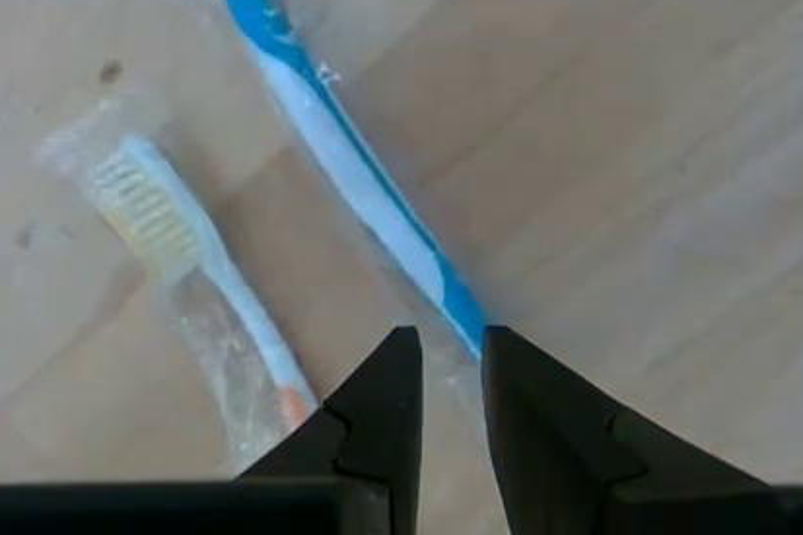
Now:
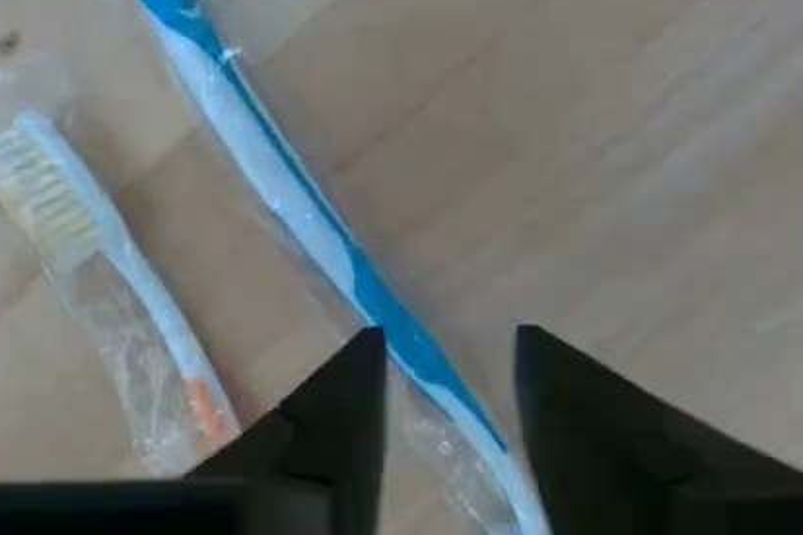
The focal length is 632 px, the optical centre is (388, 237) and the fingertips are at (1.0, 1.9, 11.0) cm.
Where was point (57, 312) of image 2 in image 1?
[158, 321]
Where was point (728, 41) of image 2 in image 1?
out of view
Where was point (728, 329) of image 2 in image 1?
out of view
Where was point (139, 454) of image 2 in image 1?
[234, 457]
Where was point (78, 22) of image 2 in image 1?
[178, 51]
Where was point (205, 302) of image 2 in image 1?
[298, 314]
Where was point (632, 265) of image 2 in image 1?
[708, 273]
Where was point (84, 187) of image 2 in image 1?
[184, 206]
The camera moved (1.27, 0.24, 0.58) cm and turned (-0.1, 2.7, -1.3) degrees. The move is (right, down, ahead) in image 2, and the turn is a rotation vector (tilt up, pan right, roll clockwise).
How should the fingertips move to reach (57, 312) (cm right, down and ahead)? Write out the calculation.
Same point in image 1: (158, 321)
Lens distortion: small
Corrected for the turn = (158, 321) rotated by (0.1, -2.7, 1.3) degrees = (122, 316)
Disparity in x = 122 - 57 = 65 px
Pixels from centre = 122 - 388 = -266 px
Depth = (focal length · move right - pixels from centre · move ahead) / disparity = (632 · 1.27 - (-266) · 0.58) / 65 = (802.64 - (-154.28)) / 65 = 956.92 / 65 = 14.7 cm
Right of the camera = (x - centre x) · depth / focal length = (57 - 388) · 14.7 / 632 = -7.7 cm
Down from the camera = (y - centre y) · depth / focal length = (312 - 237) · 14.7 / 632 = 1.7 cm
From the fingertips = (right, down, depth) - fingertips = (-7.7, 1.7, 14.7) - (1.0, 1.9, 11.0) = (-8.7, -0.2, 3.7) cm
Between the fingers? no
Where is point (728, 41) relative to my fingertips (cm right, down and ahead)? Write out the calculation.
Same point in image 1: out of view, so can't triangulate
Depth by eye ≈ 12.2 cm
Right of the camera = (x - centre x) · depth / focal length = (728 - 388) · 12.2 / 632 = 6.6 cm
Down from the camera = (y - centre y) · depth / focal length = (41 - 237) · 12.2 / 632 = -3.8 cm
From the fingertips = (right, down, depth) - fingertips = (6.6, -3.8, 12.2) - (1.0, 1.9, 11.0) = (5.6, -5.7, 1.2) cm
Between the fingers? no
